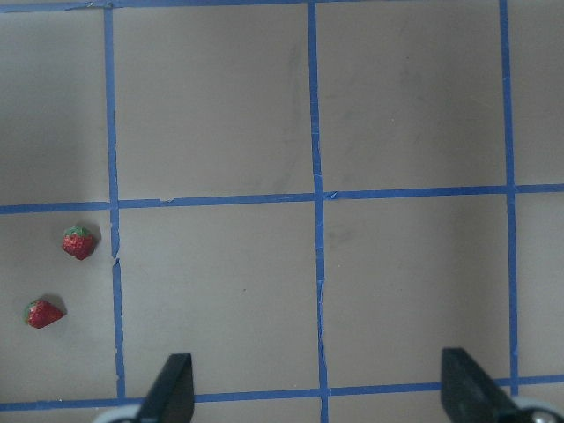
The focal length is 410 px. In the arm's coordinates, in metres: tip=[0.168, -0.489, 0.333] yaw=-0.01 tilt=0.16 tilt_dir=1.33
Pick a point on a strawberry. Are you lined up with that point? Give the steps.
Strawberry: at (41, 313)
Spot straight below the gripper: (286, 274)
Error right in the image: about -0.279 m
Error up in the image: about -0.035 m
Image right, in the arm's axes = (cos(yaw), sin(yaw)) = (cos(-0.01), sin(-0.01)) = (1.000, -0.010)
Image up, in the arm's axes = (-sin(yaw), cos(yaw)) = (0.010, 1.000)
Move = error right * image right + error up * image up = -0.279 * (1.000, -0.010) + (-0.035) * (0.010, 1.000) = (-0.279, -0.032) m
Goal = tip + move = (0.168, -0.489) + (-0.279, -0.032) = (-0.111, -0.521) m
Length of the move = sqrt((-0.279)^2 + (-0.032)^2) = 0.281 m
Lined up (within 0.02 m)? 0.281 >= 0.02, so no
